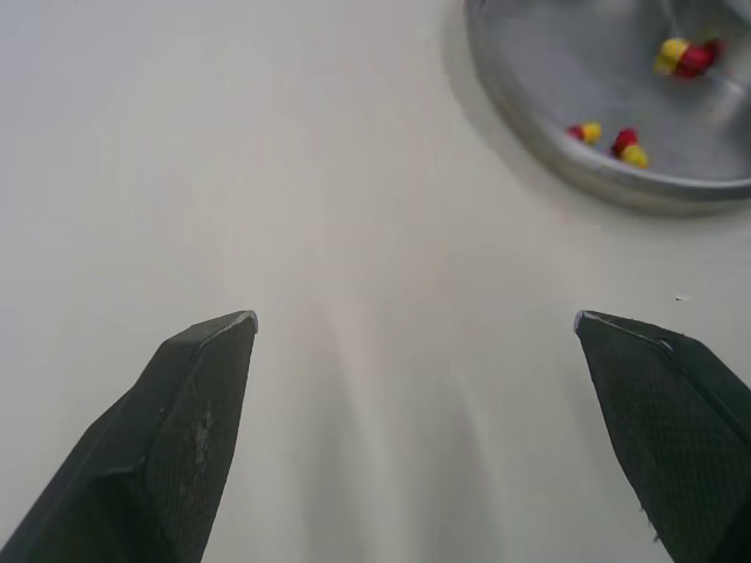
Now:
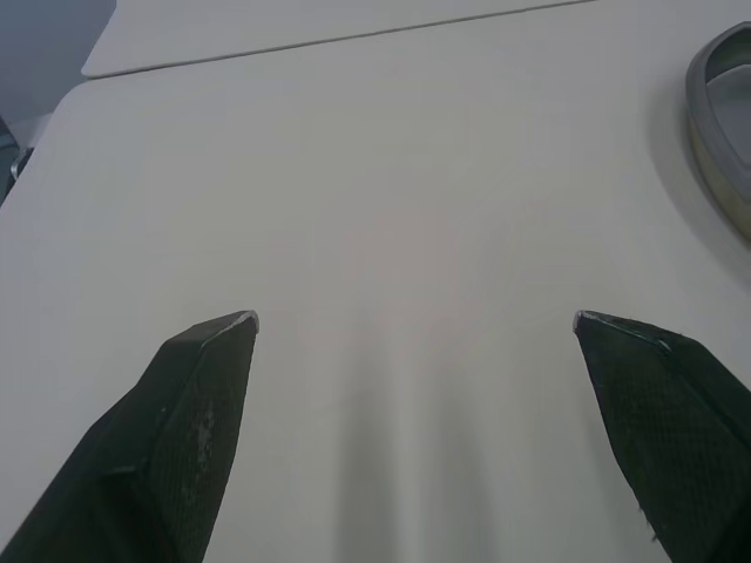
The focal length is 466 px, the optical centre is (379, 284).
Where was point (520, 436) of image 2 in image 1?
[322, 364]
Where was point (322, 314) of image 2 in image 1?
[115, 283]
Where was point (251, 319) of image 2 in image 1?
on the gripper
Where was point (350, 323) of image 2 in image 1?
[146, 286]
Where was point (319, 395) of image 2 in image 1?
[118, 367]
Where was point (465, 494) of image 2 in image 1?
[273, 430]
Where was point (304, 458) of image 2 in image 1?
hidden
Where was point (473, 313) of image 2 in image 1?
[272, 253]
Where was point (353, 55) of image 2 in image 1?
out of view
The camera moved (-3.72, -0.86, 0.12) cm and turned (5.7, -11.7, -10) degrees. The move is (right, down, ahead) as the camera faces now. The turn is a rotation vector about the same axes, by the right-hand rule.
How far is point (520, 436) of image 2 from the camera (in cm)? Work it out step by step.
In image 1: (322, 364)
Lens distortion: small
Corrected for the turn = (322, 364) rotated by (-5.7, 11.7, 10) degrees = (400, 409)
Disparity in x = 400 - 520 = -120 px
Pixels from centre = 400 - 379 = 21 px
Depth = (focal length * move right - pixels from centre * move ahead) / disparity = (466 * (-3.72) - 21 * 0.12) / (-120) = (-1733.52 - 2.52) / (-120) = -1736.04 / (-120) = 14.5 cm
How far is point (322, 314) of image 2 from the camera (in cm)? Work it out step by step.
In image 1: (115, 283)
Lens distortion: small
Corrected for the turn = (115, 283) rotated by (-5.7, 11.7, 10) degrees = (229, 293)
Disparity in x = 229 - 322 = -93 px
Pixels from centre = 229 - 379 = -150 px
Depth = (focal length * move right - pixels from centre * move ahead) / disparity = (466 * (-3.72) - (-150) * 0.12) / (-93) = (-1733.52 - (-18)) / (-93) = -1715.52 / (-93) = 18.4 cm
